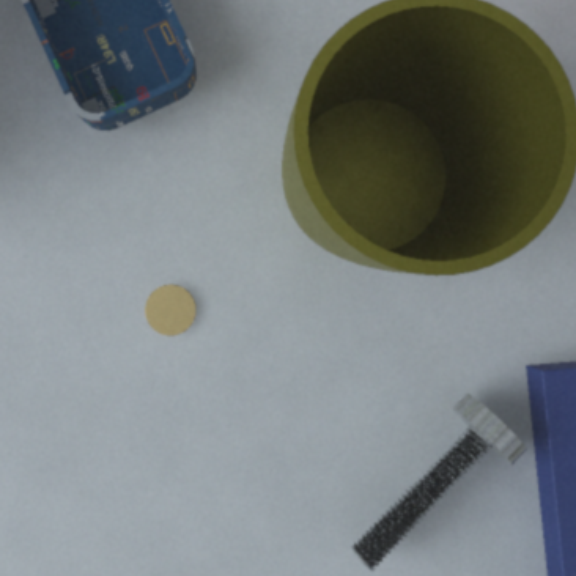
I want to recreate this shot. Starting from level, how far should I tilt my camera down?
85 deg

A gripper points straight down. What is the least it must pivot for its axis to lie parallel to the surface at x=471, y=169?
3 deg

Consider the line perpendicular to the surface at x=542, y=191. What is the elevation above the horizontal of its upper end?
0 deg

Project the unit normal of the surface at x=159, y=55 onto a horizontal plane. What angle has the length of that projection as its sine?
0 deg

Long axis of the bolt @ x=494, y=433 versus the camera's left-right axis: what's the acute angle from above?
45 deg

